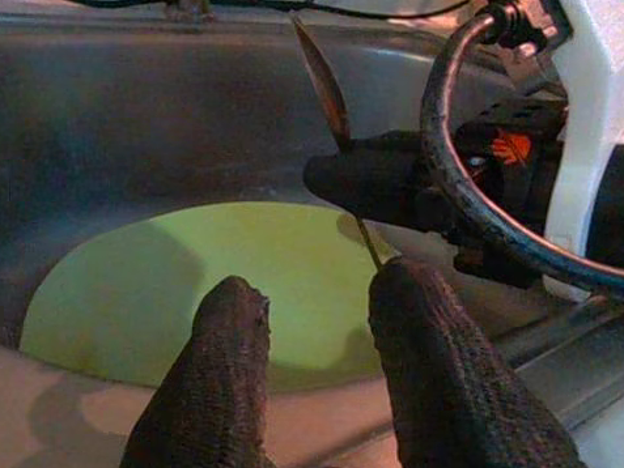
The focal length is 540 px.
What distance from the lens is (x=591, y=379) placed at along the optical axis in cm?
15.0

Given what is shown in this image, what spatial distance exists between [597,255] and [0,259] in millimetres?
351

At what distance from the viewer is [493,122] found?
0.184 metres

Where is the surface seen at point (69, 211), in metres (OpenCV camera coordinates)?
(-0.194, -0.018, 0.412)

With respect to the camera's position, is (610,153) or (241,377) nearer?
(241,377)

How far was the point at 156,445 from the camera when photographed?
0.060 metres

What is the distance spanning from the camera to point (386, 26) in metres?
0.587

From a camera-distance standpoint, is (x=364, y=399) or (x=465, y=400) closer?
(x=465, y=400)

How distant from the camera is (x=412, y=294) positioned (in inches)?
3.40

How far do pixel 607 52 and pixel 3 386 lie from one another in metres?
0.169

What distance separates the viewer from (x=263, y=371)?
8.1cm

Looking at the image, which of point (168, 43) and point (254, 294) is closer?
point (254, 294)

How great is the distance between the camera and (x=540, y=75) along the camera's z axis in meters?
0.157

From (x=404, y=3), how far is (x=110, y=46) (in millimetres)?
372

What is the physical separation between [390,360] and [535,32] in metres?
0.106

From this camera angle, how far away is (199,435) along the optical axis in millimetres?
61

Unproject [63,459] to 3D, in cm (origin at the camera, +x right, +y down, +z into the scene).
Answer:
(-4.8, 4.4, 9.6)
